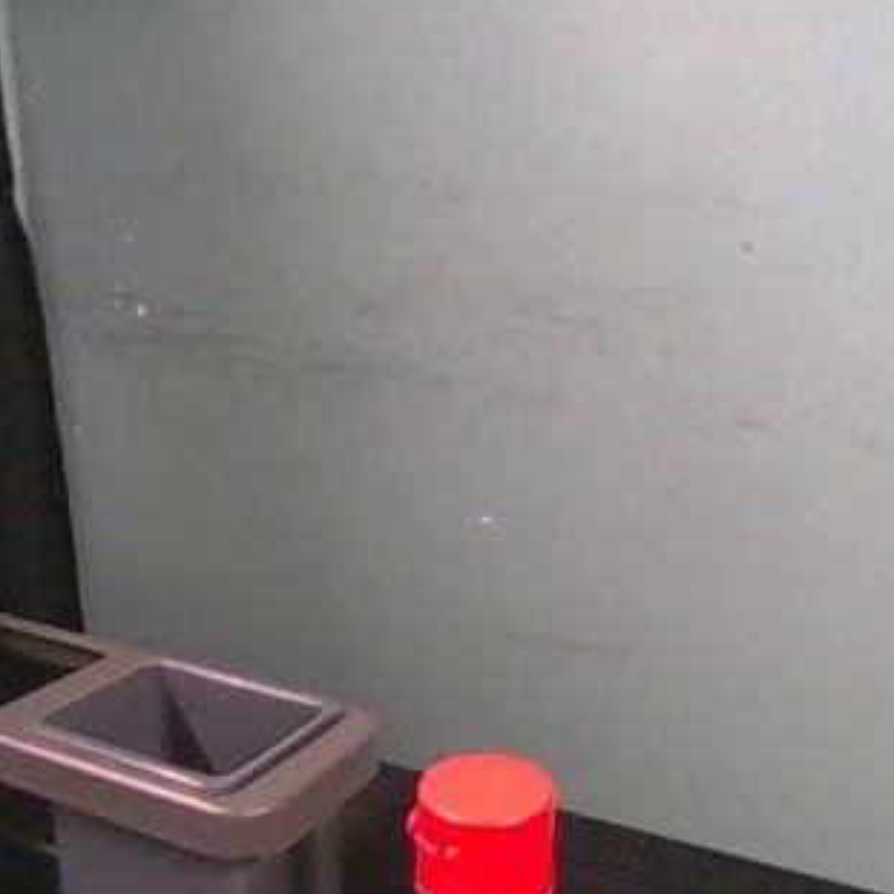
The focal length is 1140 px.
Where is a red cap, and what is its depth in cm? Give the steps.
Pixel: (481, 826)
Edge pixels: (412, 836), (553, 836)
Span in pixels = 553 - 412 = 141 px
Real span ~ 2.9 cm
Distance = focal length * real span / span in pixels = 1140 * 2.9 / 141 = 23.4 cm
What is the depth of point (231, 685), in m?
0.303
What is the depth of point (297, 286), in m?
0.881
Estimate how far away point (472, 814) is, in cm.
22.6
